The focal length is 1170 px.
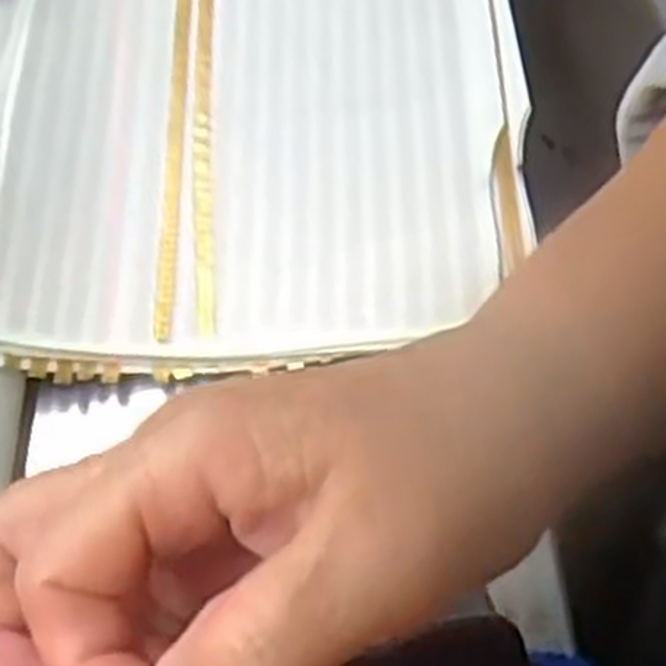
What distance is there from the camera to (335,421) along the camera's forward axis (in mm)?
219

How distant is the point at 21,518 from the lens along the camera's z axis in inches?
9.65

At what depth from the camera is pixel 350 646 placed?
20.9 cm

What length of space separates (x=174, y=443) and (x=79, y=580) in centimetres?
3.0

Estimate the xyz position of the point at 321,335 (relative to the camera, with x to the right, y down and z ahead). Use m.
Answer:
(-0.004, 0.001, 0.369)

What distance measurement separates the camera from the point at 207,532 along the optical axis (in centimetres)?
22.7

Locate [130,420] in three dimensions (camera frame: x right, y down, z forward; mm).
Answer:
(-68, 29, 390)

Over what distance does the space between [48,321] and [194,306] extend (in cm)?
4.7

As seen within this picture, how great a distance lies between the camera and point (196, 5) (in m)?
0.450

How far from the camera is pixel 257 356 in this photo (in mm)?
371

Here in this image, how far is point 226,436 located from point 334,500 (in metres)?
0.025

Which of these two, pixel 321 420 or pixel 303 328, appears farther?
pixel 303 328

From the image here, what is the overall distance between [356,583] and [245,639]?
0.070 feet

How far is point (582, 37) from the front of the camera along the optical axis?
41.54 inches

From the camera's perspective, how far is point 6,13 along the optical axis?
44.3cm

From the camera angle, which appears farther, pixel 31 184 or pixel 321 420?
pixel 31 184

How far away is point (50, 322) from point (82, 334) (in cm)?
1.1

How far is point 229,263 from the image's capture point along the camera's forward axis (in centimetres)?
39.0

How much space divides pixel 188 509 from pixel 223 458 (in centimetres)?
1.2

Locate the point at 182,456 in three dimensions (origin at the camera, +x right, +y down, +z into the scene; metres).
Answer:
(-0.028, 0.023, 0.221)
